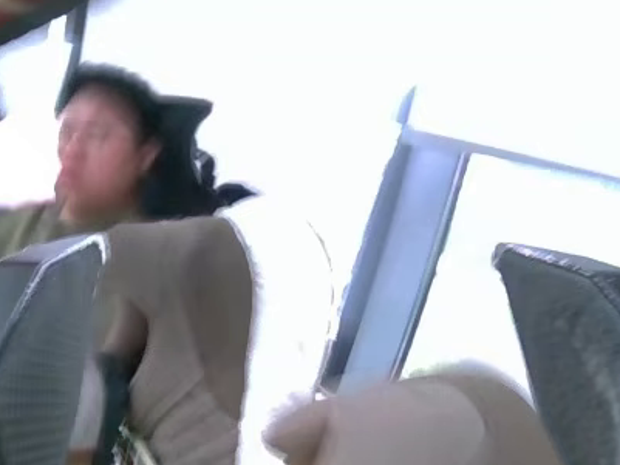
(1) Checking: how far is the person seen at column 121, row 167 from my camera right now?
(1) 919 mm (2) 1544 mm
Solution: 1
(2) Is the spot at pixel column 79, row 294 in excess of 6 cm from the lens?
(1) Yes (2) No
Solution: 1
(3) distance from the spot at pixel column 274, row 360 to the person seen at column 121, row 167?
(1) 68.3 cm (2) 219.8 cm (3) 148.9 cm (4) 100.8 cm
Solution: 1
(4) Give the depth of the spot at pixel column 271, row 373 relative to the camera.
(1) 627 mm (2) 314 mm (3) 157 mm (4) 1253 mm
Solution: 2
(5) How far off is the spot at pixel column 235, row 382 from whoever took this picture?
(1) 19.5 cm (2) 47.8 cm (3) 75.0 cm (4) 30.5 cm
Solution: 4
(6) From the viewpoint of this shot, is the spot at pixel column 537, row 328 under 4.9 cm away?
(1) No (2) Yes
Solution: 1
